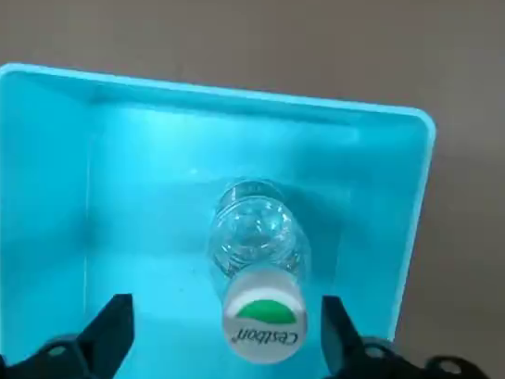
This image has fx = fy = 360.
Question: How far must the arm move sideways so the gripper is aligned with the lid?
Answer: Something like 1.4 centimetres to the right.

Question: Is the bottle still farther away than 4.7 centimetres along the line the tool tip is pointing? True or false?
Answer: false

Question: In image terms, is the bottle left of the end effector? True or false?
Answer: false

